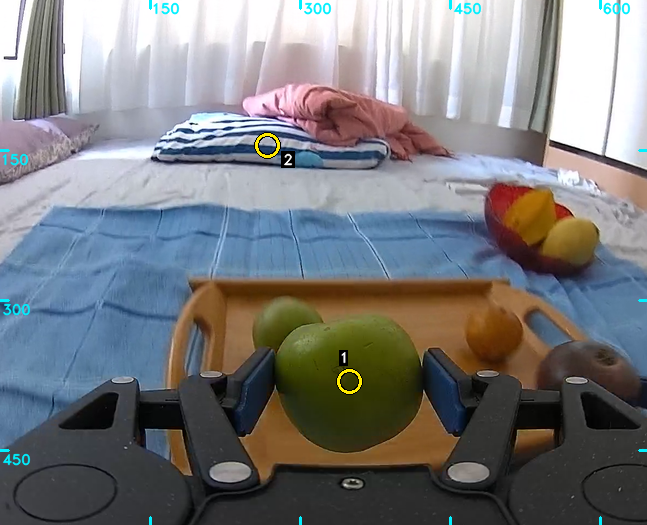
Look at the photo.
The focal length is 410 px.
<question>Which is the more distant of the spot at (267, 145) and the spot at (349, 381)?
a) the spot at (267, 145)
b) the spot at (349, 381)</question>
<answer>a</answer>
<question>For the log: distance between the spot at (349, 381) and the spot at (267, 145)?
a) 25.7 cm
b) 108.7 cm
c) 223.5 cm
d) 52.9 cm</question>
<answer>b</answer>
